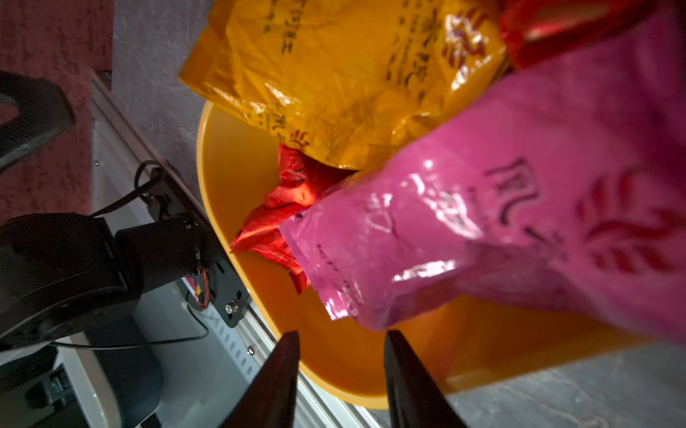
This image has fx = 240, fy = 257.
Is the gripper to the left or right of the shallow mustard-yellow plastic storage box at (477, 342) in the image? -> left
When the shallow mustard-yellow plastic storage box at (477, 342) is moved to the orange-yellow packet at (348, 76), does it go right or left in the photo? -> left
What vertical direction in the picture is the shallow mustard-yellow plastic storage box at (477, 342) from the orange-yellow packet at (348, 76), up or down? -> down
